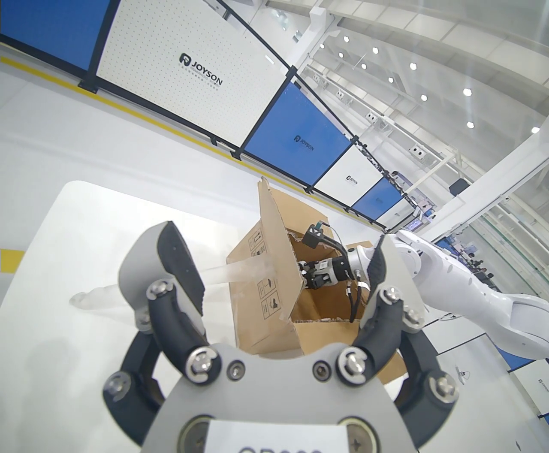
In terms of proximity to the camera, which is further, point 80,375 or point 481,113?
point 481,113

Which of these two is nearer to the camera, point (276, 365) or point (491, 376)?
point (276, 365)

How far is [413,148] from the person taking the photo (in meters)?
5.837

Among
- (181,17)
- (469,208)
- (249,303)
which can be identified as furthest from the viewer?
(469,208)

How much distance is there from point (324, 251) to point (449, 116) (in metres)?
7.148

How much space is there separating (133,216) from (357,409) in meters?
0.535

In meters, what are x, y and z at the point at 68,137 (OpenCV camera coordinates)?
(-1.334, -0.562, 1.202)

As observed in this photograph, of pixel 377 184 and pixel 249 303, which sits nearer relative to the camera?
pixel 249 303

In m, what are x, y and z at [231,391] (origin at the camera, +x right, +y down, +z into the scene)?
(-0.013, 0.046, 0.055)

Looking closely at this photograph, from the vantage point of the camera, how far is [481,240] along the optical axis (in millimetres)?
5082

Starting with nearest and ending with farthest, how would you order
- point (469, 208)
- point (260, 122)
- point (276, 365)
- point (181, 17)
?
point (276, 365) < point (181, 17) < point (260, 122) < point (469, 208)

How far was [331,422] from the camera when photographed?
4.9 cm

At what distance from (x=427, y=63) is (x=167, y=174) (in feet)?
22.014

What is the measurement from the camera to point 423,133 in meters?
5.876

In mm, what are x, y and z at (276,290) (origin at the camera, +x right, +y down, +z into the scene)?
(-4, 112, 356)

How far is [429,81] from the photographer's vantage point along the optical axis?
16.341ft

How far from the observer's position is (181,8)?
1478 mm

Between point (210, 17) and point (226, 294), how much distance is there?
7.346ft

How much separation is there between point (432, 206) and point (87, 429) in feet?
22.080

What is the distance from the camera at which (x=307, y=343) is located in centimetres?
30.7

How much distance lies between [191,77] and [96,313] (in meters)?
2.259

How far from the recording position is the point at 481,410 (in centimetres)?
209.4

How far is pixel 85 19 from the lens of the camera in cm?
132.4
